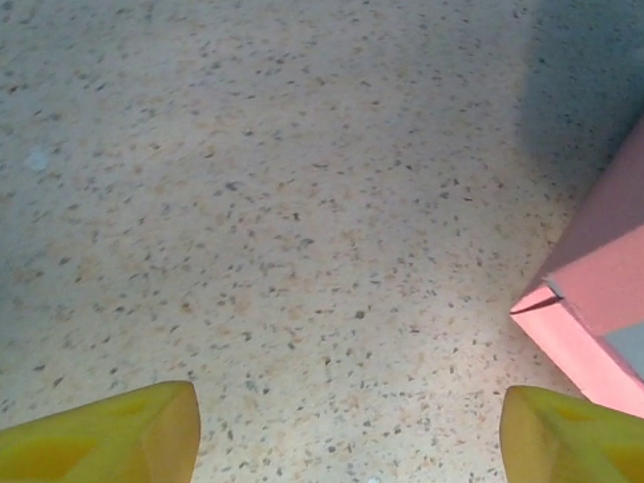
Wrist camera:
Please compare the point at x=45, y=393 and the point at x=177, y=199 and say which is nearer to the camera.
point at x=45, y=393
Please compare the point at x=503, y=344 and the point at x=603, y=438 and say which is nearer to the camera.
point at x=603, y=438
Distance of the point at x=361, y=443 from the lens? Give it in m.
0.197
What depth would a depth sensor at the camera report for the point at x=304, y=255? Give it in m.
0.213
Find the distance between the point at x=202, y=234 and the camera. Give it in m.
0.205
